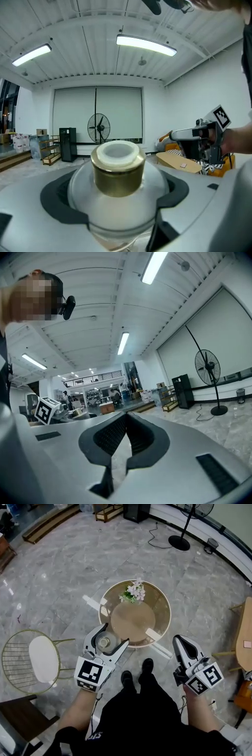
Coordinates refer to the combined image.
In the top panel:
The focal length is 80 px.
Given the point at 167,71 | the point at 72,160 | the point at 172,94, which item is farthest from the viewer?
the point at 172,94

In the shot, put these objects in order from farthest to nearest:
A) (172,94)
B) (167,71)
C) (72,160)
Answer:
(172,94), (167,71), (72,160)

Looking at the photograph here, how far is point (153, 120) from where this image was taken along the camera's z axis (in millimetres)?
2925

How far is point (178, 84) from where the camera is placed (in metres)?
2.400

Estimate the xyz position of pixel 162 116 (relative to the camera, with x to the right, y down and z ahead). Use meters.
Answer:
(1.441, -0.365, 2.993)

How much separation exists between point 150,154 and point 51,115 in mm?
4044

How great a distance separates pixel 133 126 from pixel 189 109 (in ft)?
6.448

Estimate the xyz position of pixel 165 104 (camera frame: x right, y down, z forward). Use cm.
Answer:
(162.5, -86.3, 302.8)

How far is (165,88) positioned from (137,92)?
122.7cm

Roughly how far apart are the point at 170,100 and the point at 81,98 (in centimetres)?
339.8

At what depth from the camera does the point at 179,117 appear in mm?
2520

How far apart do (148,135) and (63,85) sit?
3.724 m

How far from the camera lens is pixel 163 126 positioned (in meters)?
2.991

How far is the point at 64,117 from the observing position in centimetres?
243.8

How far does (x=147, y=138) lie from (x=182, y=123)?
4.323 feet

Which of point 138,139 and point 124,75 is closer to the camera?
point 124,75

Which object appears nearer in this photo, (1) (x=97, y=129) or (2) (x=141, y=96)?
(1) (x=97, y=129)

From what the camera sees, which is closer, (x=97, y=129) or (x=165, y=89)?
(x=97, y=129)

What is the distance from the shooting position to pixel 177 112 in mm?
2604

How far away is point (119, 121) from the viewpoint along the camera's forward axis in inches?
111.96

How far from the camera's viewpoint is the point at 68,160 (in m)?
1.923

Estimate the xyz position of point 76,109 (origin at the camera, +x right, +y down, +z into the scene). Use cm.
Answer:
(-179.3, -60.1, 253.5)

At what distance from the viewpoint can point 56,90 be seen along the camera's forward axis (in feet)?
7.641
